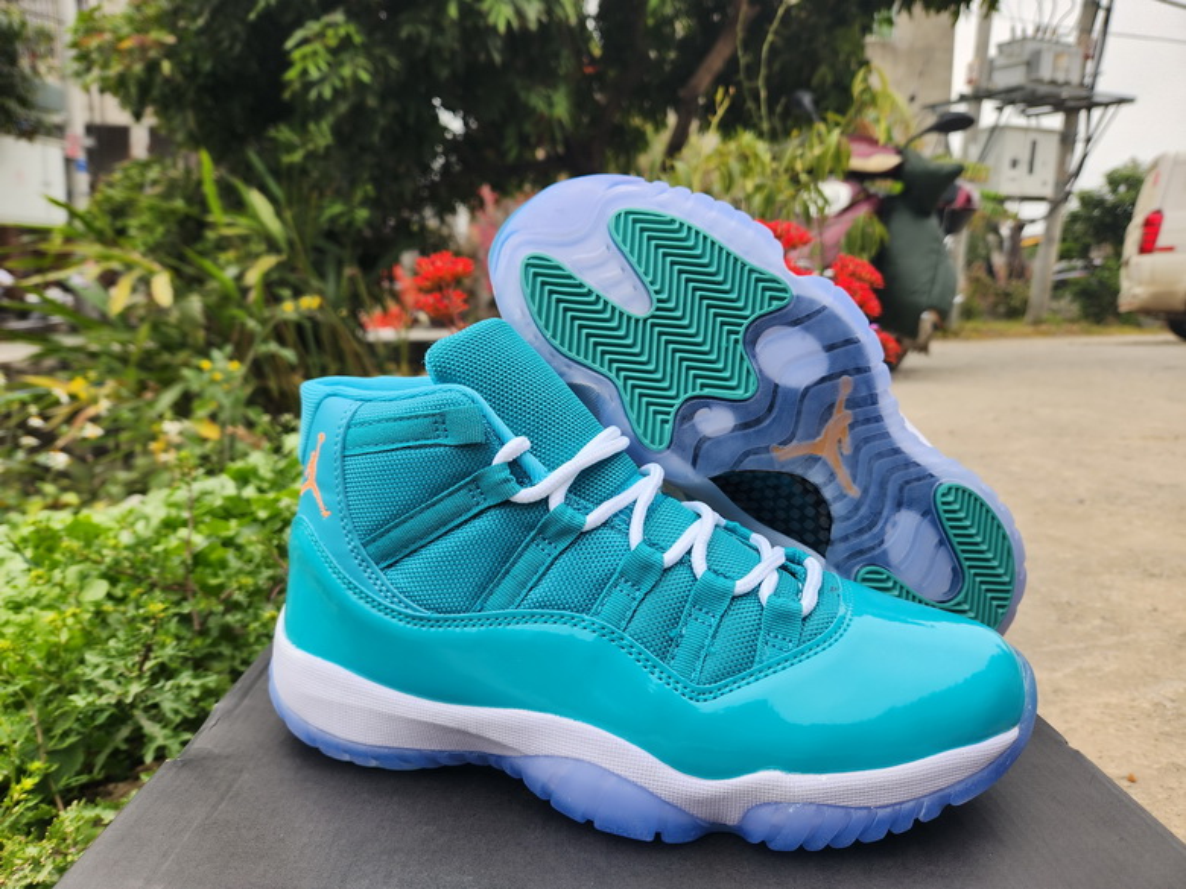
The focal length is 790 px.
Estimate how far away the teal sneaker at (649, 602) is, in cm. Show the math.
Edge pixels: (293, 515), (1034, 717)
Physical size across the view ≈ 28.7 cm
Apparent size = √((1034 - 293)² + (717 - 515)²) = 768 px
Depth = focal length · physical size / apparent size = 790 · 28.7 / 768 = 29.5 cm
